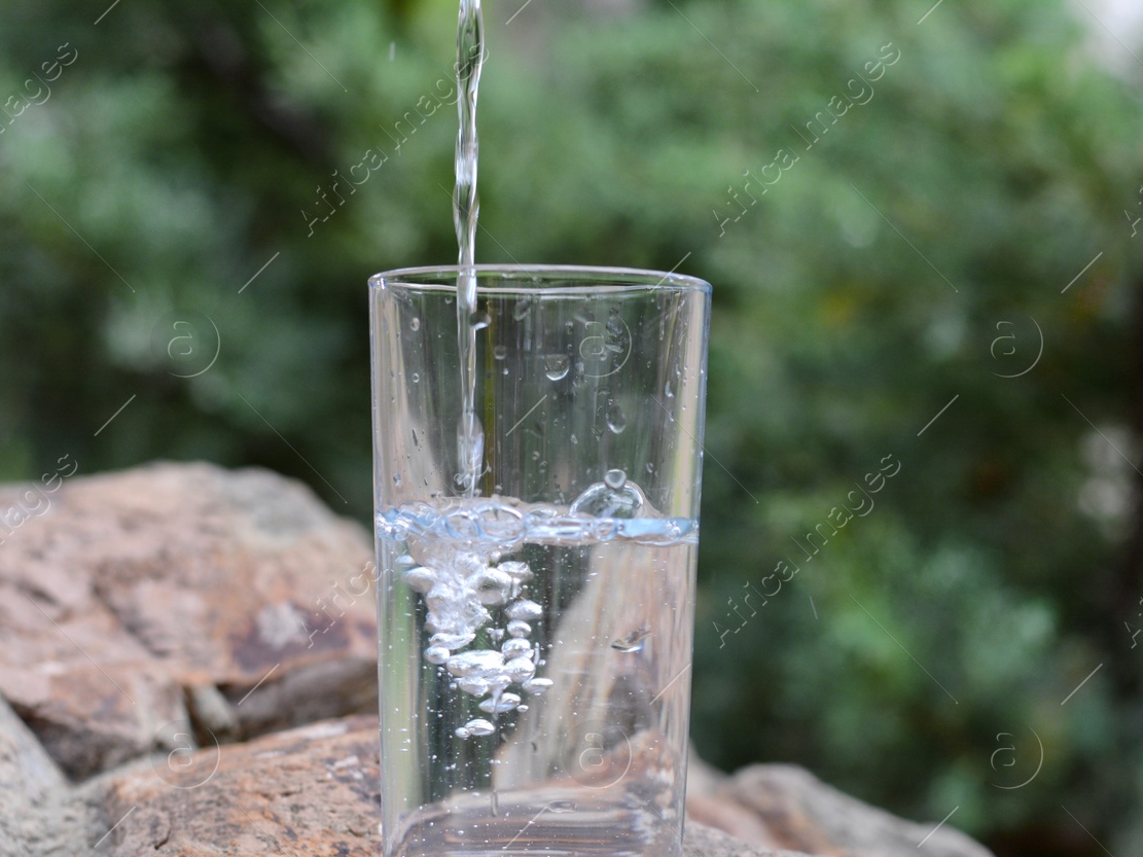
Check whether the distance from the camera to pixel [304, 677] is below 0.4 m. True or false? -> false
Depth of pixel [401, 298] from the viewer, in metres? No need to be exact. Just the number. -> 0.43
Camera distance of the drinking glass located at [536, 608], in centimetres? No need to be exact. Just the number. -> 43
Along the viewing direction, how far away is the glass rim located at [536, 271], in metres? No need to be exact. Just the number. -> 0.44
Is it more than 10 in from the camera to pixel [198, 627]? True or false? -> true
